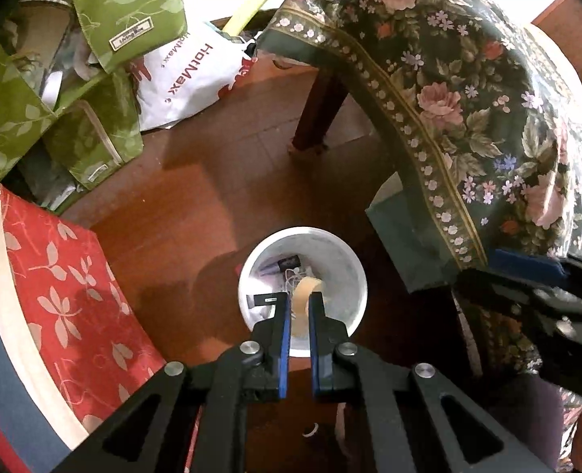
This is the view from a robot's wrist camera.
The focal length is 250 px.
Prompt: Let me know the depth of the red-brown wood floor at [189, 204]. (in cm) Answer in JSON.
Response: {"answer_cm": 52.6}

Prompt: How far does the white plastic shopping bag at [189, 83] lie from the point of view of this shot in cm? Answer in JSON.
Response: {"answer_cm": 47.4}

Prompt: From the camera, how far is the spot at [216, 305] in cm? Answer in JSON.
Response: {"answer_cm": 49.3}

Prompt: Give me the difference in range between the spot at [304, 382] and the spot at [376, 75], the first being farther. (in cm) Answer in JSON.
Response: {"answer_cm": 24.6}

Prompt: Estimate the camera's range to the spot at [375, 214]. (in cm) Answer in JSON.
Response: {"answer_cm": 57.7}

